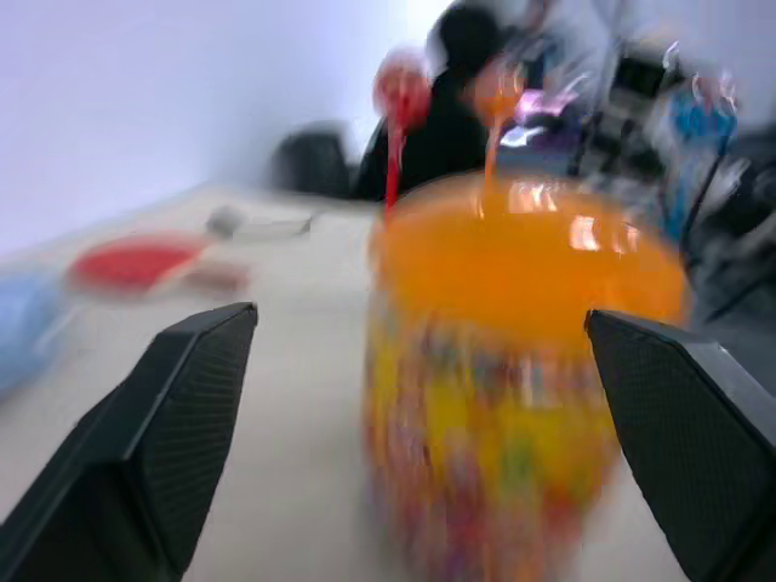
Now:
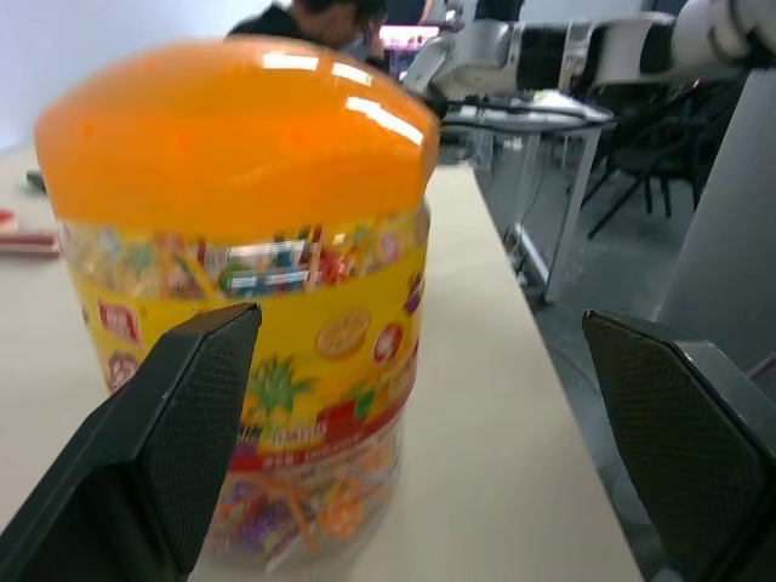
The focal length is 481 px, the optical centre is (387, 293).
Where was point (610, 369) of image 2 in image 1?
on the gripper
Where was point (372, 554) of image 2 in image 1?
out of view
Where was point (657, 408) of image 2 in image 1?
on the gripper
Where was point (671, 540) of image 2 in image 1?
on the gripper
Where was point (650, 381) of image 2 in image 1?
on the gripper
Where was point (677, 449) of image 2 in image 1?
on the gripper
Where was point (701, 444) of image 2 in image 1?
on the gripper
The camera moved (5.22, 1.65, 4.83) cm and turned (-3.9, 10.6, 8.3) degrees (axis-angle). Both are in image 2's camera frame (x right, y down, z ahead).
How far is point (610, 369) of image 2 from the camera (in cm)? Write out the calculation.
Match in image 1: it moves with the camera, so can't triangulate
Estimated depth ≈ 9.1 cm
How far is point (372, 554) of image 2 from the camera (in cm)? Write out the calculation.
Match in image 1: out of view, so can't triangulate
Estimated depth ≈ 22.2 cm
